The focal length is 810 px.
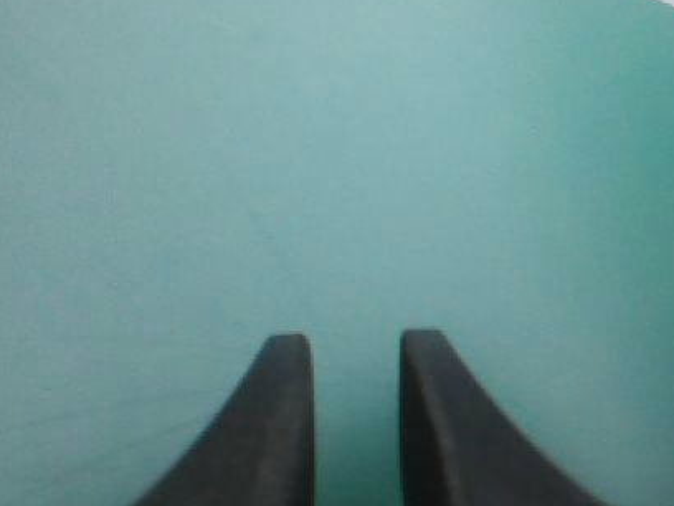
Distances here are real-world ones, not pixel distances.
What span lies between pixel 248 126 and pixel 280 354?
0.274m

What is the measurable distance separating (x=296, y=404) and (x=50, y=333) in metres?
0.214

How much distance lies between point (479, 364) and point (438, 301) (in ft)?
0.119

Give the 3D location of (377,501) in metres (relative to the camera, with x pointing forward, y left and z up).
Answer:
(0.344, -0.017, -0.100)

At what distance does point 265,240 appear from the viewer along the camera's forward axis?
35.5 centimetres

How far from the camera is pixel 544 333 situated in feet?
1.441

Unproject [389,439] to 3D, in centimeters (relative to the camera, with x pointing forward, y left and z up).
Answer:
(35.8, -2.2, -7.9)

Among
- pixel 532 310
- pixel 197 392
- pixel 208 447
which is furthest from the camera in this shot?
pixel 532 310

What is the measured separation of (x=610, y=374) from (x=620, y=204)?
0.120m

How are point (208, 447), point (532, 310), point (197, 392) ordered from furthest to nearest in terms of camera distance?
point (532, 310) > point (197, 392) > point (208, 447)

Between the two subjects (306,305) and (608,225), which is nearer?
(306,305)

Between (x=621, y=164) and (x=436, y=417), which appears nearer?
(x=436, y=417)

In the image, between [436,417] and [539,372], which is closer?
[436,417]

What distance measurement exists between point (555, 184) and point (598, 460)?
15.9cm

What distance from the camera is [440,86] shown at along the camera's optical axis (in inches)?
18.17

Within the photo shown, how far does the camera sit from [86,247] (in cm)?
30.7

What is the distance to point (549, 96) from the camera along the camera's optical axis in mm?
521

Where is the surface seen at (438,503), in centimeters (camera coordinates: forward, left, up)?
(8.6, -1.0, -2.5)

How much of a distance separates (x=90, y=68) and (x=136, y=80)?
2.0cm

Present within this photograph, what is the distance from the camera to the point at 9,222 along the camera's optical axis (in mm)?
294

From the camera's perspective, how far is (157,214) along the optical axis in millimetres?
329

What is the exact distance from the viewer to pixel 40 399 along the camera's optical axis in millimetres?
280

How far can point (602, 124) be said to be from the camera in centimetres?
54.5
